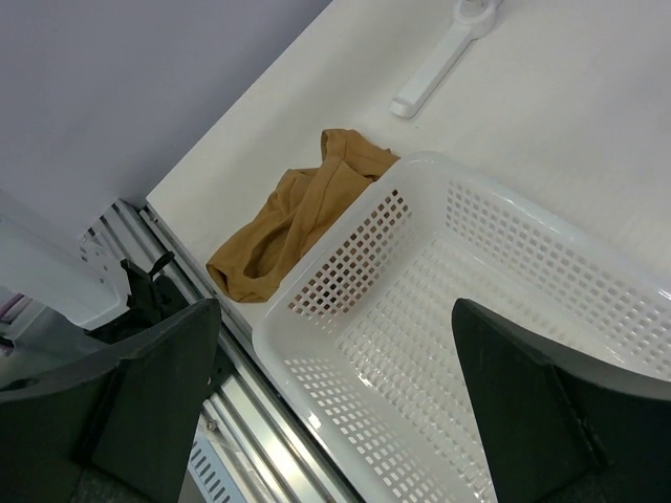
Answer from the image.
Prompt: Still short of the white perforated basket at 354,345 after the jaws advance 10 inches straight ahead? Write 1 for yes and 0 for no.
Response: 0

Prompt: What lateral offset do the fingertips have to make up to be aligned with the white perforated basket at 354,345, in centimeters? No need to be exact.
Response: Compared with the fingertips, the white perforated basket at 354,345 sits off to the side by 2 centimeters to the right.

